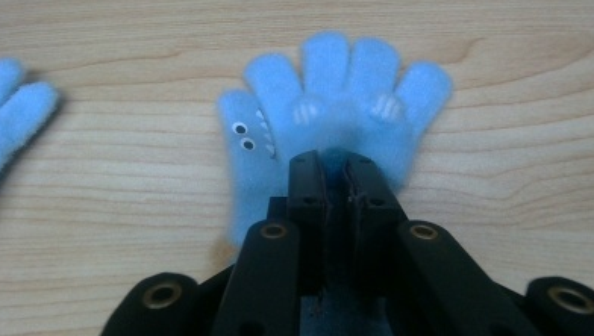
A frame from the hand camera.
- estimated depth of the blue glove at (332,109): 4.5 in
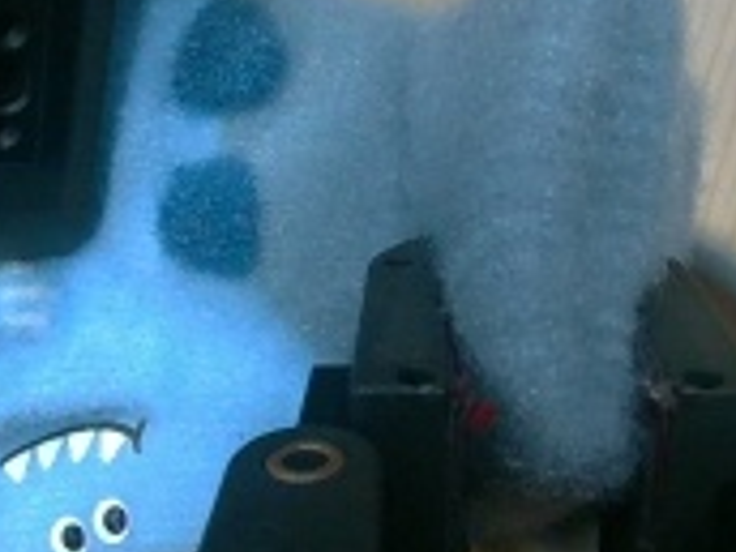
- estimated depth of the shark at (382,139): 3.9 in
